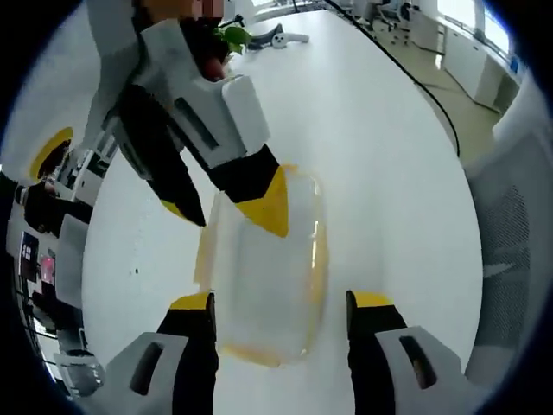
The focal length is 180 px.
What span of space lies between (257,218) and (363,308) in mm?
77

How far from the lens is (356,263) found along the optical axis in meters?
0.19

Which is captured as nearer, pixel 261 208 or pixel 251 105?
pixel 251 105

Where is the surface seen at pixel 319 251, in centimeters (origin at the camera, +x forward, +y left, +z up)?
(20.4, -4.4, -4.9)

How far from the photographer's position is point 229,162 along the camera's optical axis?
0.251ft

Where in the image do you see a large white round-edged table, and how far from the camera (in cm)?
[371, 130], 24.2 cm

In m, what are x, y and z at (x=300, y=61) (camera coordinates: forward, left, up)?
(0.380, -0.052, 0.399)

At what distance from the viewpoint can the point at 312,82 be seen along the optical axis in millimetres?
325

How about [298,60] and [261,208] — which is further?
[298,60]

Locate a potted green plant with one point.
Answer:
(232, 35)

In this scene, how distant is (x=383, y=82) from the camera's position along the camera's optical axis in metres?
0.28

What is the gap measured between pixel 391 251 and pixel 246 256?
0.18 metres

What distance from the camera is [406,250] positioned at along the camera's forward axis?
0.568 feet

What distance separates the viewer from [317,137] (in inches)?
10.36

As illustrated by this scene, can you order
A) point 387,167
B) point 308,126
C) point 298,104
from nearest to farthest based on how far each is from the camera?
point 387,167 < point 308,126 < point 298,104

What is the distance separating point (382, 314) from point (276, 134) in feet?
0.94

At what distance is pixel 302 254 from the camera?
20.8cm

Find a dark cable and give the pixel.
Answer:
(403,70)

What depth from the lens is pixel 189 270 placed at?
0.24 meters

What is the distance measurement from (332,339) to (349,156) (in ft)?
0.77
